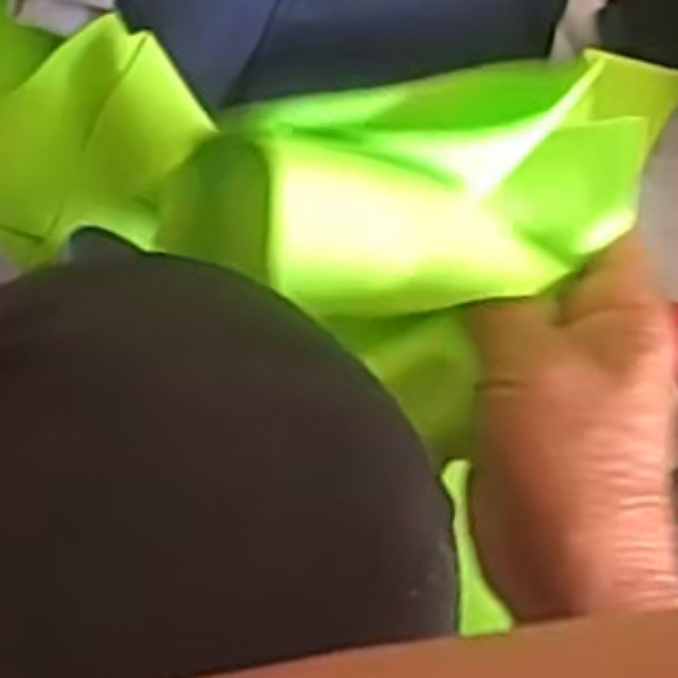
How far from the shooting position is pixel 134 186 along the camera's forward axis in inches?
20.71

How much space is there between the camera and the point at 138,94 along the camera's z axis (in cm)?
50.8

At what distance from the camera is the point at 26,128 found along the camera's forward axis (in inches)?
20.06

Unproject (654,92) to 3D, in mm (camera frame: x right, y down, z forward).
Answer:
(134, -106, 604)

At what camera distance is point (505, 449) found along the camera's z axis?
39.7 cm

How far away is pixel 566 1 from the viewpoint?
0.576 meters

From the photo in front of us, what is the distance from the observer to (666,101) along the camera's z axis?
608 mm

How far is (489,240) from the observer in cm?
41.8

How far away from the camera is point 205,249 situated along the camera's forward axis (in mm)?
460

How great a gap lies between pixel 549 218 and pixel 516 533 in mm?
92

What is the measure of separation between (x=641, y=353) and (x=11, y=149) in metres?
0.246

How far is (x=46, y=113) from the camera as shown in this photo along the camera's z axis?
1.670 ft

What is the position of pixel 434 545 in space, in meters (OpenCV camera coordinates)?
(0.016, 0.034, 0.240)

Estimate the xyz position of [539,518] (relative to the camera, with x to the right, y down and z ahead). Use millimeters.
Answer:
(53, 48, 390)

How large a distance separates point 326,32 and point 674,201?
0.176m
